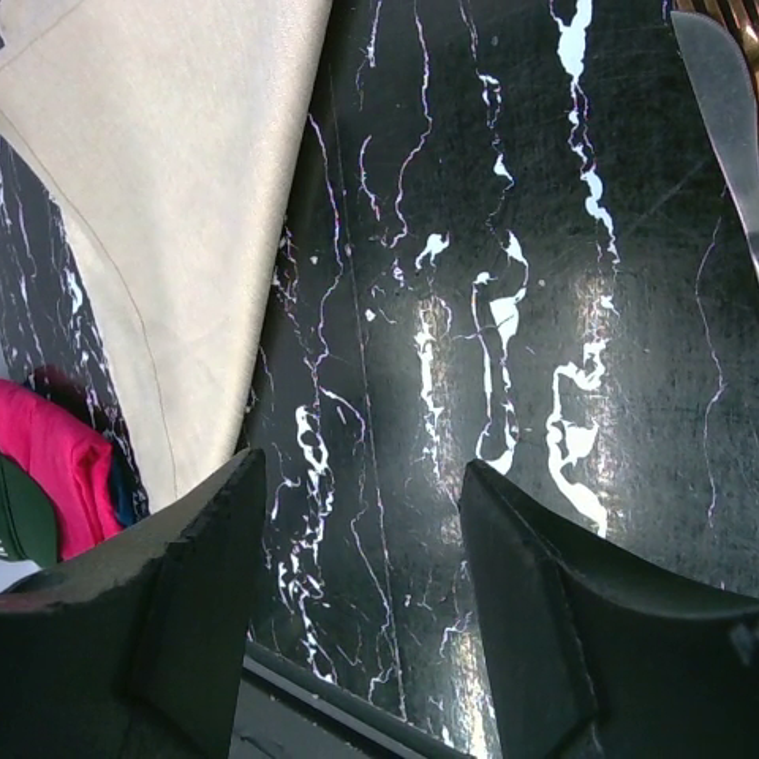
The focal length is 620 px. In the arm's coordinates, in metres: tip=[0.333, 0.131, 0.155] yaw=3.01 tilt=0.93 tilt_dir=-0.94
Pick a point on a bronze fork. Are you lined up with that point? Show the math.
Bronze fork: pixel (756, 24)
Going straight down, the gripper lands at: (599, 368)
Offset right in the picture ≈ 0.042 m
Offset up in the picture ≈ 0.117 m
Picture right, in the arm's axes = (cos(yaw), sin(yaw)) = (cos(3.01), sin(3.01)) = (-0.991, 0.131)
Picture up, in the arm's axes = (-sin(yaw), cos(yaw)) = (-0.131, -0.991)
Move = offset right × picture right + offset up × picture up = 0.042 × (-0.991, 0.131) + 0.117 × (-0.131, -0.991) = (-0.057, -0.110) m
New position = tip + move = (0.333, 0.131) + (-0.057, -0.110) = (0.276, 0.021) m
Length of the move = √((-0.057)² + (-0.110)²) = 0.124 m
Lined up (within 0.02 m)? 0.124 ≥ 0.02, so no
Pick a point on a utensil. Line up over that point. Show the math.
Utensil: pixel (713, 62)
Going straight down, the gripper lands at: (599, 368)
Offset right in the picture ≈ 0.032 m
Offset up in the picture ≈ 0.107 m
Picture right, in the arm's axes = (cos(yaw), sin(yaw)) = (cos(3.01), sin(3.01)) = (-0.991, 0.131)
Picture up, in the arm's axes = (-sin(yaw), cos(yaw)) = (-0.131, -0.991)
Move = offset right × picture right + offset up × picture up = 0.032 × (-0.991, 0.131) + 0.107 × (-0.131, -0.991) = (-0.046, -0.102) m
New position = tip + move = (0.333, 0.131) + (-0.046, -0.102) = (0.287, 0.029) m
Length of the move = √((-0.046)² + (-0.102)²) = 0.112 m
Lined up before the move (within 0.02 m)? 0.112 ≥ 0.02, so no
